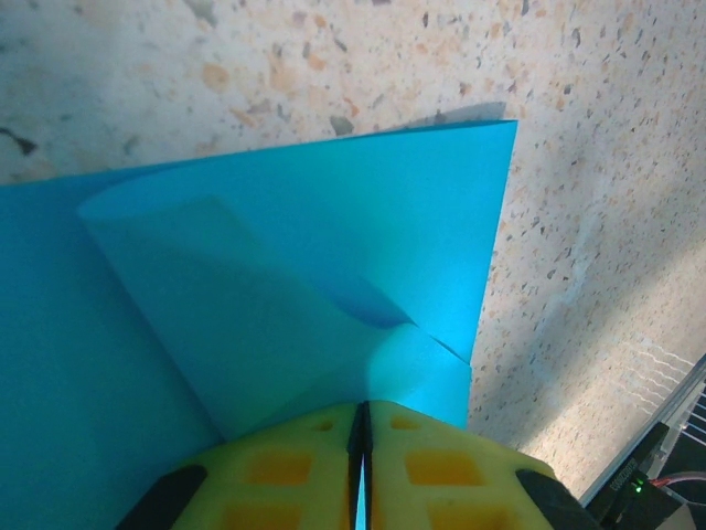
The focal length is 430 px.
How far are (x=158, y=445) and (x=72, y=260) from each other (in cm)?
3.2

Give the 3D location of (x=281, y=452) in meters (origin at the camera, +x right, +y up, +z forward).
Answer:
(-0.011, -0.030, 0.069)

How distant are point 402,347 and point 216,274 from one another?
0.149 ft

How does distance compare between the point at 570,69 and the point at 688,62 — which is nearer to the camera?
the point at 570,69

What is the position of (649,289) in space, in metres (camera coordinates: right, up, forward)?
(0.148, -0.013, 0.212)

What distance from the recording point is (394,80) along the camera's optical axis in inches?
2.59

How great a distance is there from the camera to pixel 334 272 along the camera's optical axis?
70mm

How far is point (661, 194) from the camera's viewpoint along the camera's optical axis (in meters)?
0.17

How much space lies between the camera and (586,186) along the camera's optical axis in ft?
0.40

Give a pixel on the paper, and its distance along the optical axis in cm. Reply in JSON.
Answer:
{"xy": [331, 221], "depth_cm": 6.6}

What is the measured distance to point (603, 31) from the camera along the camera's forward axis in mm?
97

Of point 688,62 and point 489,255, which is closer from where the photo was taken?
point 489,255

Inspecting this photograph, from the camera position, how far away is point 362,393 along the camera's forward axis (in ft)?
0.29

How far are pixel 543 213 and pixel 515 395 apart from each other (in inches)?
2.79

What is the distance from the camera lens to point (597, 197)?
5.10 inches

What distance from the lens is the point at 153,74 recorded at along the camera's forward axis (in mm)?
46

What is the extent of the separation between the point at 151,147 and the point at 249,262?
1.9cm

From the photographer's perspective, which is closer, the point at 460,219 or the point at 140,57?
the point at 140,57
